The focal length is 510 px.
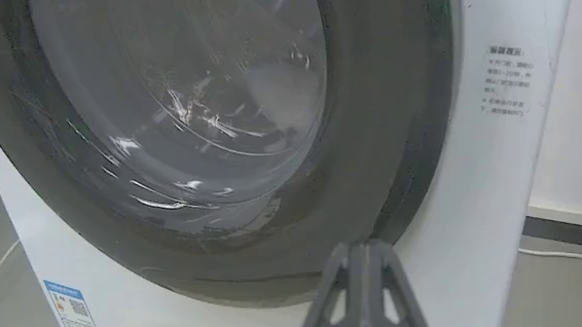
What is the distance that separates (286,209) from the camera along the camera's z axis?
423mm

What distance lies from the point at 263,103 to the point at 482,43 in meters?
0.21

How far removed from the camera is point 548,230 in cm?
90.5

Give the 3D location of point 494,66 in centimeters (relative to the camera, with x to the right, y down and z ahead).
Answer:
(13.6, -6.6, 33.4)

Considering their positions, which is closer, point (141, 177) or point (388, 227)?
point (388, 227)

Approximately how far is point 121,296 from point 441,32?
52.8 cm

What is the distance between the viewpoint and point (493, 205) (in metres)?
0.37

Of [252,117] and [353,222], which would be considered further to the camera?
[252,117]

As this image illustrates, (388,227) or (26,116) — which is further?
(26,116)

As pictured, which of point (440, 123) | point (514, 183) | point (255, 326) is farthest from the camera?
point (255, 326)

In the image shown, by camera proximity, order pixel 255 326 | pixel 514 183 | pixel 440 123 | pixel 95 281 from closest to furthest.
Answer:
pixel 440 123 → pixel 514 183 → pixel 255 326 → pixel 95 281

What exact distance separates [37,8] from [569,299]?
0.83 metres

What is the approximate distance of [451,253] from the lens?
408mm

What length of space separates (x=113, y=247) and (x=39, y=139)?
0.422ft

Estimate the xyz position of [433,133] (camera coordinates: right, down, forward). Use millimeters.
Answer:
(91, -20, 320)

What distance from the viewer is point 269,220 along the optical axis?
43.6 cm

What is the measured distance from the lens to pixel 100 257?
62.9 centimetres

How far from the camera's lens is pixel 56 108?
53.5 centimetres

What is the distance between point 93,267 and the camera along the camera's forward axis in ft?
2.13

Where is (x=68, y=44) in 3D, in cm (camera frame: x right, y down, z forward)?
(-21.4, -11.3, 53.1)

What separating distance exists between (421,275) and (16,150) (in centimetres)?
42.8

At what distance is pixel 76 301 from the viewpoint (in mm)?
706

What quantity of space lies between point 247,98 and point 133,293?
0.31 m
